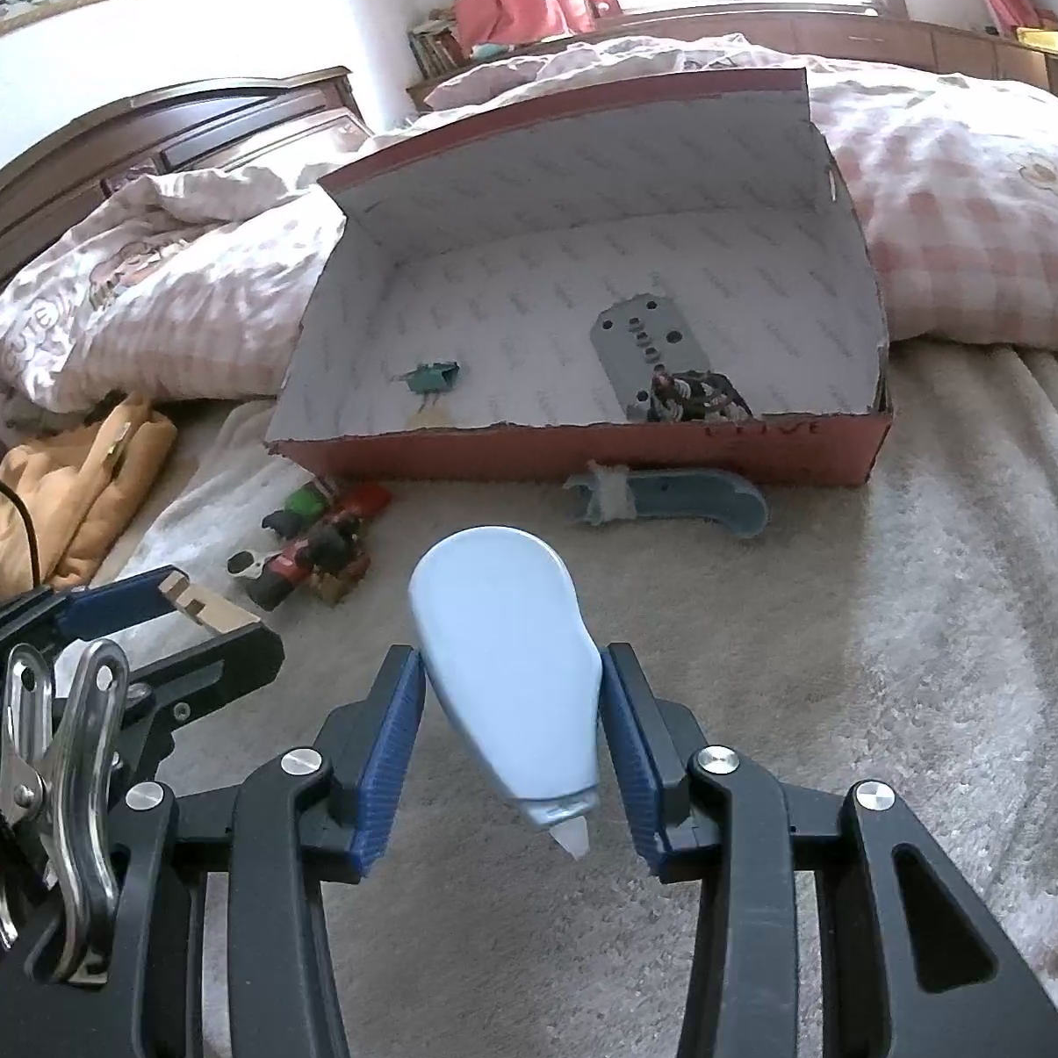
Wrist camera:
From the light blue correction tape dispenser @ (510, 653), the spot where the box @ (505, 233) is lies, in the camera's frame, 4 millimeters to the left, 205 millimeters up and 183 millimeters forward.
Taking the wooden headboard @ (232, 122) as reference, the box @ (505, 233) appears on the right side in the photo.
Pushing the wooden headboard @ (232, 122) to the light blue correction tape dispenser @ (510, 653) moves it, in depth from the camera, closer
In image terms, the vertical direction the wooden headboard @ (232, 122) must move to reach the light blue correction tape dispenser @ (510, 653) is down.
